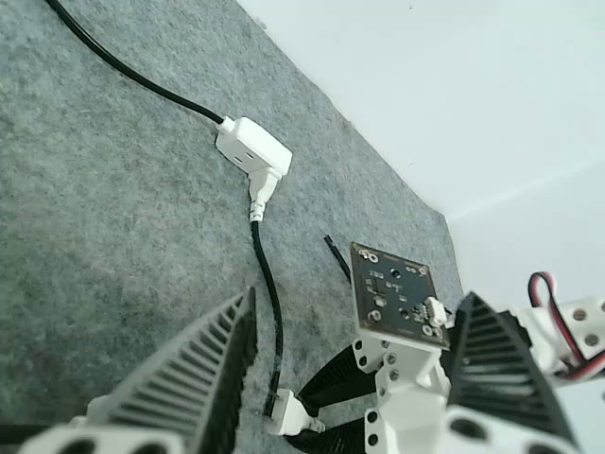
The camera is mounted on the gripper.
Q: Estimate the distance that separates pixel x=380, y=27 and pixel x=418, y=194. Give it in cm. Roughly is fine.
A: roughly 30cm
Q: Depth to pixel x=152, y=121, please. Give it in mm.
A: roughly 253mm
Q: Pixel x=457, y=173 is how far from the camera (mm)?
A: roughly 670mm
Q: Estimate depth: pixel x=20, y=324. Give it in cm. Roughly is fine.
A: roughly 16cm
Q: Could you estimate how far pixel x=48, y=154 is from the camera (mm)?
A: roughly 191mm
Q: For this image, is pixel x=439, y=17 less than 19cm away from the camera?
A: no
